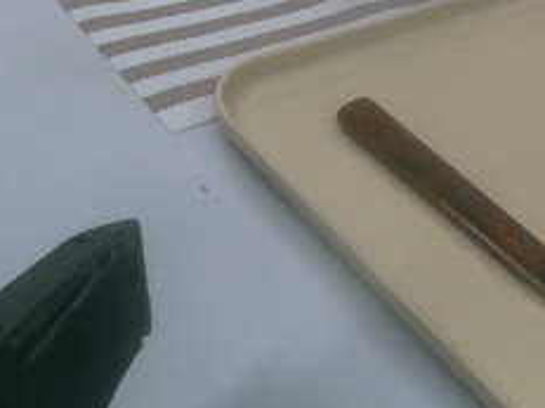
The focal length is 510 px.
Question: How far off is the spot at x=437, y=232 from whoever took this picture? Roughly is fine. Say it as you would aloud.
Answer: one hundred seventy-eight millimetres

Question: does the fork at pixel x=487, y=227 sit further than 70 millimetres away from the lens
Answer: yes

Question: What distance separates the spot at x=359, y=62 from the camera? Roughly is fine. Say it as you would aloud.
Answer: two hundred forty-eight millimetres

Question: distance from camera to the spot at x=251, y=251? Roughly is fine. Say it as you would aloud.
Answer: one hundred seventy millimetres

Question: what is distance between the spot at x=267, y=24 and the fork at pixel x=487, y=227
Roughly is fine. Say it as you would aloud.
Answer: one hundred sixty-two millimetres

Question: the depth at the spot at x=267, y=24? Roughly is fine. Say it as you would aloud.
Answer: two hundred seventy-one millimetres

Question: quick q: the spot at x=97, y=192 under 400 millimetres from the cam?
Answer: yes

